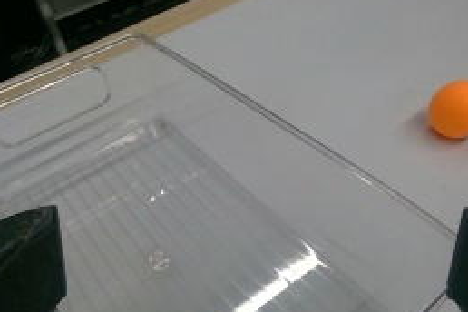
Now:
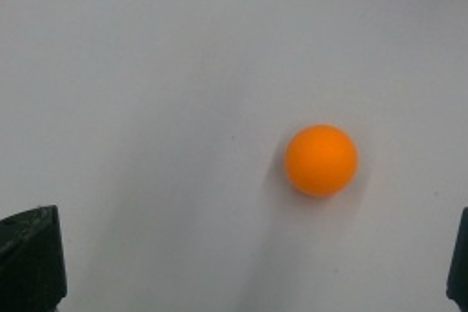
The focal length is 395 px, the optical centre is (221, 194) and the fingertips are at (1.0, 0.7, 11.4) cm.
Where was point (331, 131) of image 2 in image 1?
out of view
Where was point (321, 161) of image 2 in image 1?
[457, 106]
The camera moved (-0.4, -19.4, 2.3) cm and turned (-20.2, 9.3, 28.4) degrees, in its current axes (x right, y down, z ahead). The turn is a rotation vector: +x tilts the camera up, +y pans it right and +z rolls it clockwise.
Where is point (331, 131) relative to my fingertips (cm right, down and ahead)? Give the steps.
Same point in image 1: out of view, so can't triangulate
Depth by eye ≈ 21.5 cm
Right of the camera = (x - centre x) * depth / focal length = (331 - 221) * 21.5 / 395 = 6.0 cm
Down from the camera = (y - centre y) * depth / focal length = (131 - 194) * 21.5 / 395 = -3.4 cm
Offset = (right, down, depth) - fingertips = (6.0, -3.4, 21.5) - (1.0, 0.7, 11.4) = (5.0, -4.1, 10.1) cm
Is that point where the fingertips would close? no
